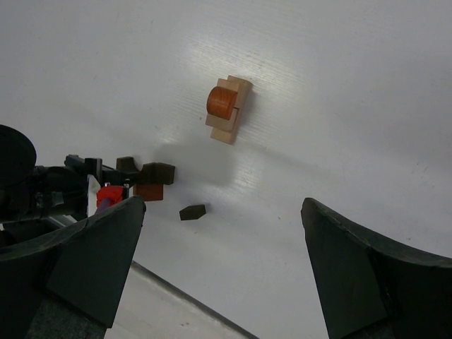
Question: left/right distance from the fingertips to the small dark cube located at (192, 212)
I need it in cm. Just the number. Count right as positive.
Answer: -5.3

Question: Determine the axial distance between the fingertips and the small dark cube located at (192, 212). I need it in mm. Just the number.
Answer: 129

